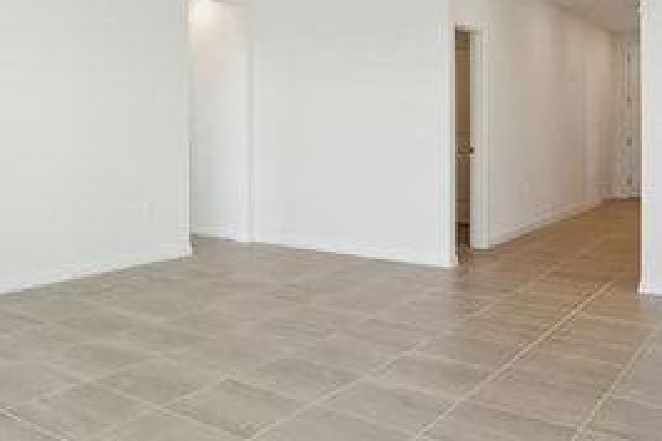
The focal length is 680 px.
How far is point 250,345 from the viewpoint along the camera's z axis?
3.92 metres

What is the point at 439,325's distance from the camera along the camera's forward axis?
449 cm

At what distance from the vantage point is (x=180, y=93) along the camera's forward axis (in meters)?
6.24

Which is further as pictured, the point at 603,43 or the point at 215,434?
the point at 603,43

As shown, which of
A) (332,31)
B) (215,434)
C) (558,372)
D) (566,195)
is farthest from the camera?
(566,195)

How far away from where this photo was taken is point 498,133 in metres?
7.32

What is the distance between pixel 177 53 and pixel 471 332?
3619mm

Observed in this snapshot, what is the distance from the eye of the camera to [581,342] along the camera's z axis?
14.0ft

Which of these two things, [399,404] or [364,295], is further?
[364,295]

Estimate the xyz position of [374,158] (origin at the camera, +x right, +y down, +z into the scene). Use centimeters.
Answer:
(36, -61, 651)

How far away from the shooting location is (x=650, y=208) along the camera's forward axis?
5.46 m

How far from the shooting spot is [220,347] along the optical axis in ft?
12.6

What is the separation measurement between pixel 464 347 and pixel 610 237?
4545 mm

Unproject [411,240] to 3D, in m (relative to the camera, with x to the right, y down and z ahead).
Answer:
(0.67, 0.14, 6.43)

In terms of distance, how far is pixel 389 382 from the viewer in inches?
137

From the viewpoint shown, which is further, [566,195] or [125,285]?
[566,195]

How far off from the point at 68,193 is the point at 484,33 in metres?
4.29

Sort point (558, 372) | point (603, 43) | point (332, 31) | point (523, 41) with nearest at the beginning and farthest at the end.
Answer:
point (558, 372) → point (332, 31) → point (523, 41) → point (603, 43)

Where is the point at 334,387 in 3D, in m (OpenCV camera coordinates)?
(-0.02, 0.76, 3.37)

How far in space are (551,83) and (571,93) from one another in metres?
0.92

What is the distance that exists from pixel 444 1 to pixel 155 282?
3.43m

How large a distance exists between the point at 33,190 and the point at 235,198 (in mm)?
2762

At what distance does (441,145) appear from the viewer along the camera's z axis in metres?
6.16
